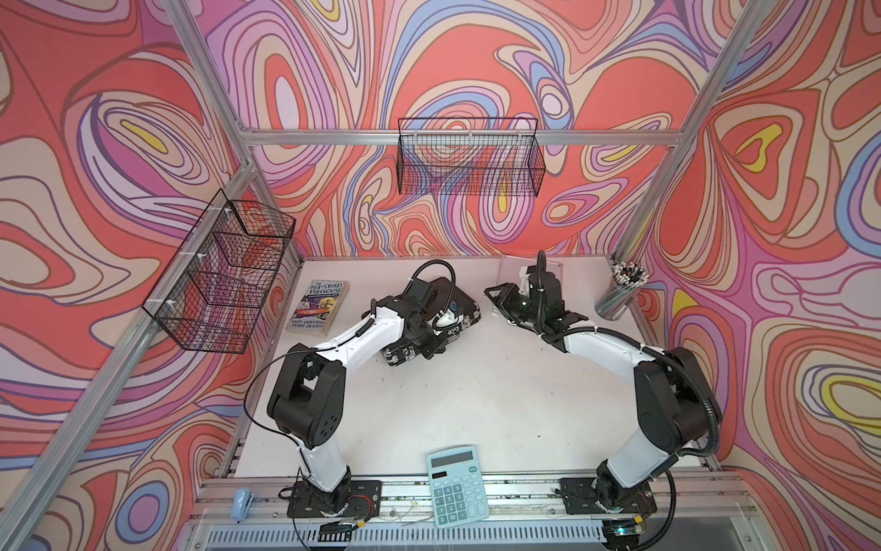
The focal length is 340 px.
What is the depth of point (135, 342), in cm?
57.5
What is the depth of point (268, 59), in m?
0.78
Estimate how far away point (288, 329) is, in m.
1.02
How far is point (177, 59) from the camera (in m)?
0.71
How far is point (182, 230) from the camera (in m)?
0.71
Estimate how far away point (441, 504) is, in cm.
72.6
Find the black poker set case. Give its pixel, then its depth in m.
(455, 309), 0.808 m
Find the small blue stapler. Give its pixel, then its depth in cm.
(243, 497), 71.9 cm
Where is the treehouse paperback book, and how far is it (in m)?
(320, 305), 1.054 m
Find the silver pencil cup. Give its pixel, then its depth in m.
(627, 278), 0.929 m
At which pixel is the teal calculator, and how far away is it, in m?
(456, 487), 0.742 m
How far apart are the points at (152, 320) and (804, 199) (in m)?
1.21
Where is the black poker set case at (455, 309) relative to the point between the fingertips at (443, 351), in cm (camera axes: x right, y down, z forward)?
2.9, -11.5, -8.2
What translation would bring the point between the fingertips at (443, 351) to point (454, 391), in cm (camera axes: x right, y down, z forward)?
3.0, 11.3, 2.2
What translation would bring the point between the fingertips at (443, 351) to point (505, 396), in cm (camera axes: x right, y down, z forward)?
16.8, 12.3, 1.6
